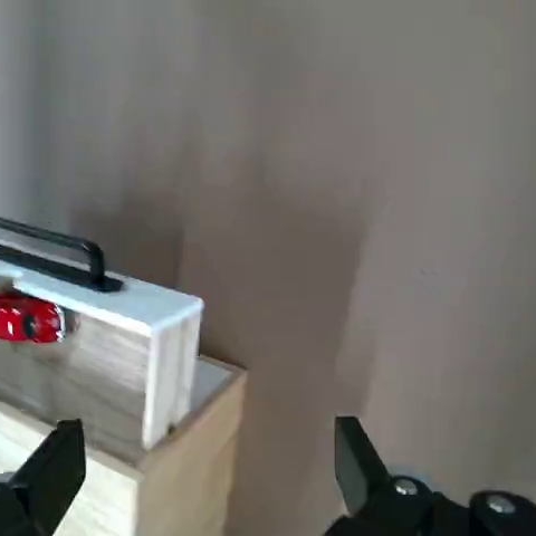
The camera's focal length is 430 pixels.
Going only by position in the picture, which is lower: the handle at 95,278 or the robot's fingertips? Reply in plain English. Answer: The robot's fingertips are lower in the picture.
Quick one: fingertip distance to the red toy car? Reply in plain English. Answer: The Euclidean distance from the gripper fingertips to the red toy car is 0.33 m.
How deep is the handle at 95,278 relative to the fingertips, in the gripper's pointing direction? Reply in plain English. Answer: The along-axis distance from the fingertips to the handle at 95,278 works out to 0.21 m.
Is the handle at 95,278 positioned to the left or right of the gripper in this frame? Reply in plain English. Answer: Measured against the claw, the handle at 95,278 lies left.
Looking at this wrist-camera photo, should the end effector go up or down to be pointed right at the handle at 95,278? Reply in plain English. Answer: In this camera frame, the fingers aim at the handle at 95,278 once they move up.
